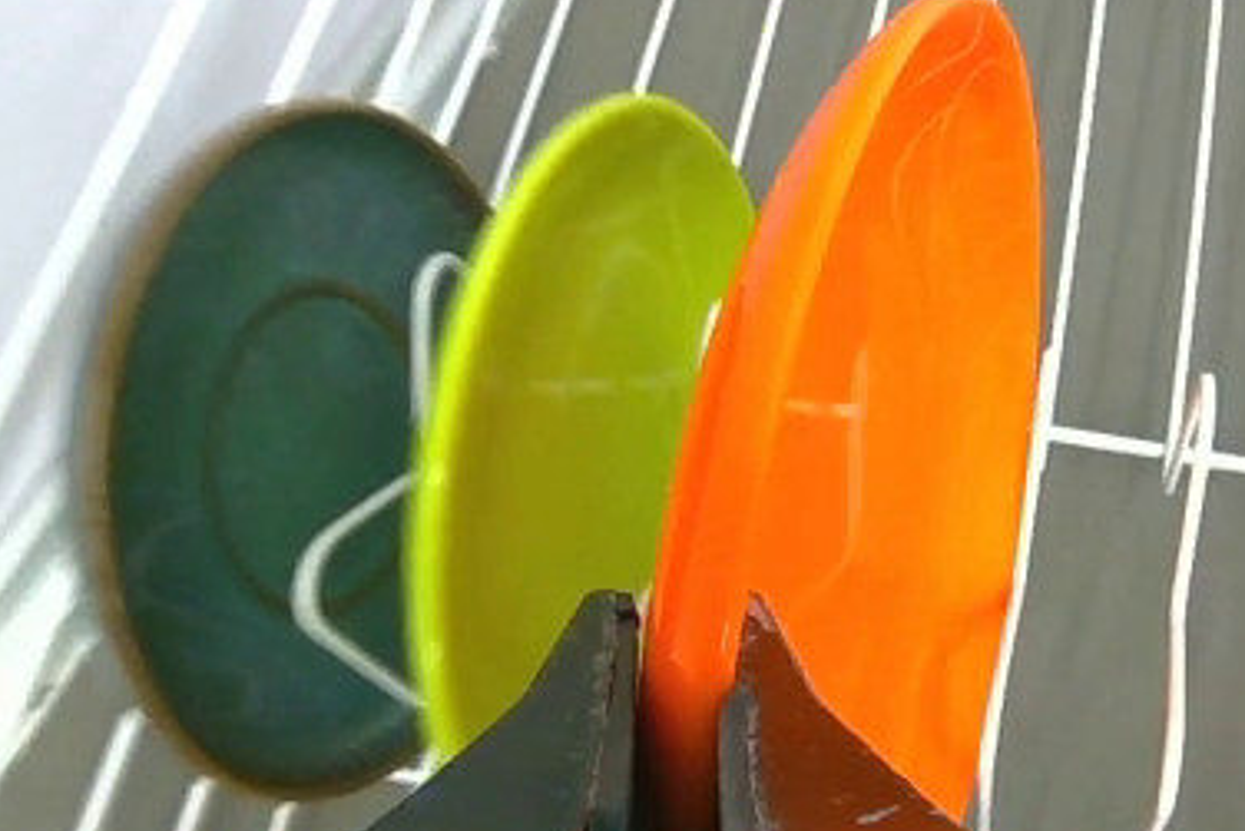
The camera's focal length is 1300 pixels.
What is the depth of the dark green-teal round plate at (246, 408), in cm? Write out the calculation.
True span ≈ 12.6 cm
Edge pixels: (225, 779), (308, 105)
Span in pixels = √((308 - 225)² + (779 - 105)²) = 679 px
Distance = focal length × true span / span in pixels = 1300 × 12.6 / 679 = 24.1 cm
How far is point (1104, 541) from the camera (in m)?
0.316
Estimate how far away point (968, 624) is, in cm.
23.2
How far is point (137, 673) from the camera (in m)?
0.221
